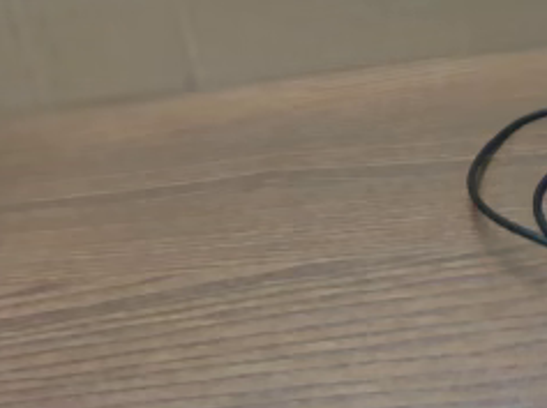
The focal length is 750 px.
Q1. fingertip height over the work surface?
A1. 0.188 m

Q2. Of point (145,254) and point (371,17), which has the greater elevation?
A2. point (371,17)

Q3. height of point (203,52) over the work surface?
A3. 0.033 m

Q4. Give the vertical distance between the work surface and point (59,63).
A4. 0.041 m

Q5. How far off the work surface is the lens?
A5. 0.259 m

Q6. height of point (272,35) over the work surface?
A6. 0.040 m

